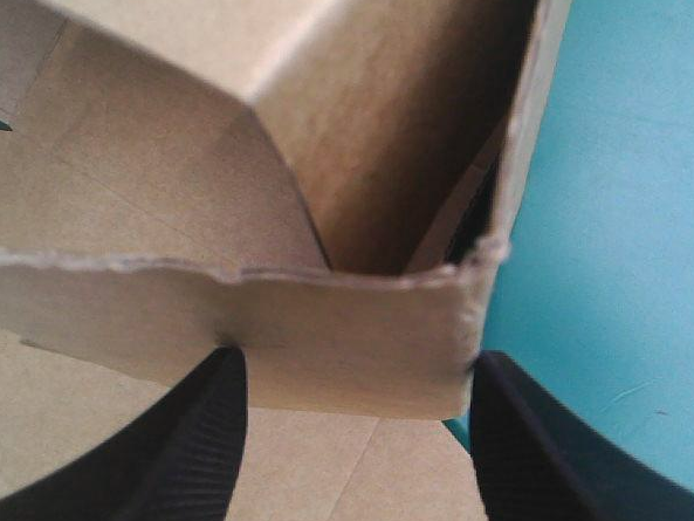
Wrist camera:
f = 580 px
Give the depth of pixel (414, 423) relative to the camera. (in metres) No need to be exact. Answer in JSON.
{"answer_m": 0.26}
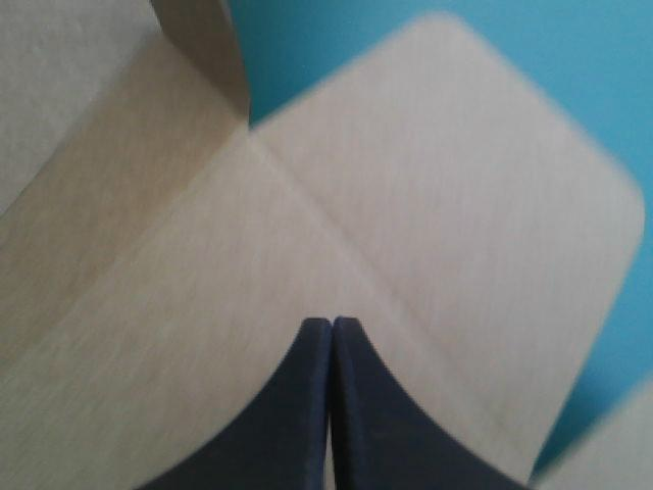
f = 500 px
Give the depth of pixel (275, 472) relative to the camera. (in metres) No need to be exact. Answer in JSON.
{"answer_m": 0.06}
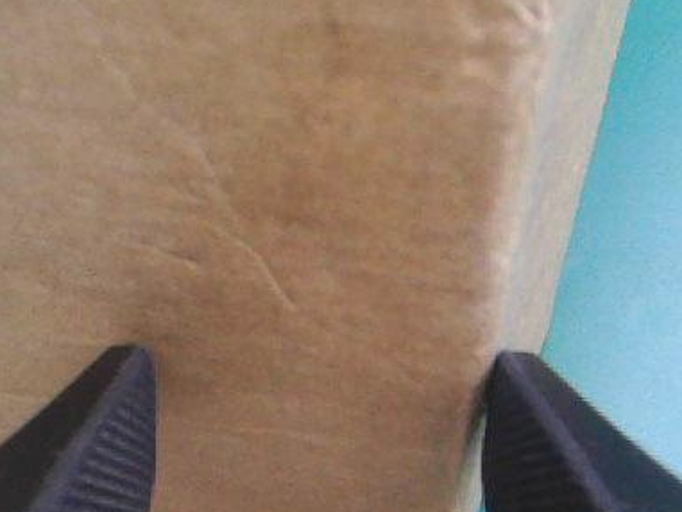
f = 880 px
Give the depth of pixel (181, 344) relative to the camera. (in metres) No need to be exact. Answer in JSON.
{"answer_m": 0.12}
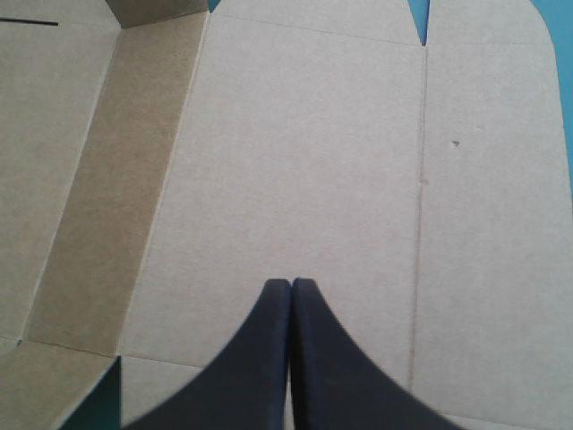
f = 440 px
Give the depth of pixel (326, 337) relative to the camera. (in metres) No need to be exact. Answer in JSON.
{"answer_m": 0.09}
